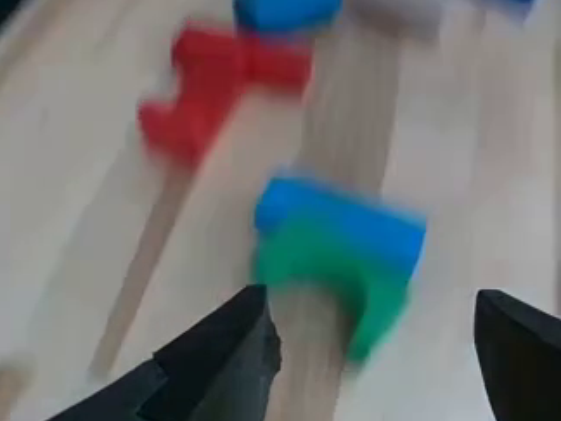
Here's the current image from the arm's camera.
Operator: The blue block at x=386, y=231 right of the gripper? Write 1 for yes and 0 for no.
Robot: 1
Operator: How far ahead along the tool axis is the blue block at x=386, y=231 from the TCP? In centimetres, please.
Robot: about 13.7 centimetres
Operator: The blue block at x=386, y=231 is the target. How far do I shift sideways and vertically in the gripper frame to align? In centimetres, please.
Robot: 1.6 centimetres right, 4.1 centimetres down
